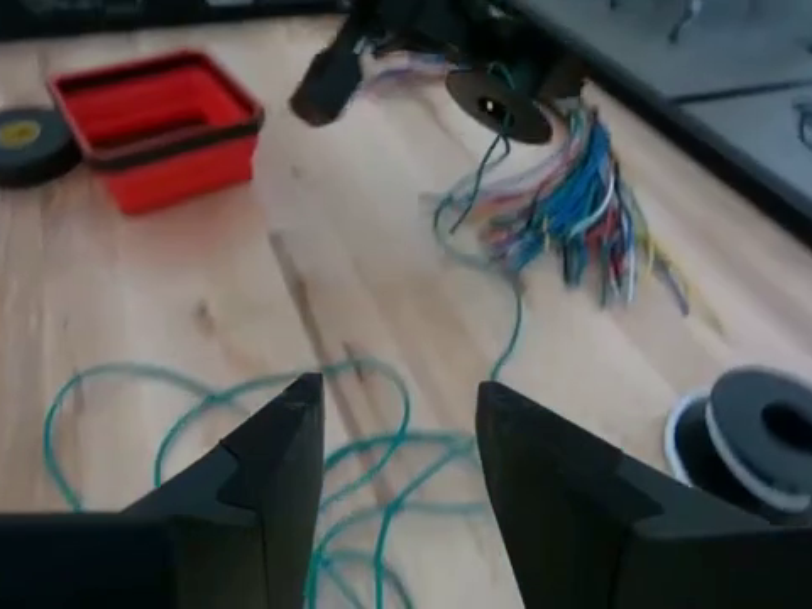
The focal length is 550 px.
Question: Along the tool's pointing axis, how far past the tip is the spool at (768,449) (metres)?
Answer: roughly 0.102 m

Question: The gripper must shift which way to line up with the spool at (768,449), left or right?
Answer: right

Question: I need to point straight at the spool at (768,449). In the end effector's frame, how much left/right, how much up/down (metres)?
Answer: 0.169 m right, then 0.084 m down

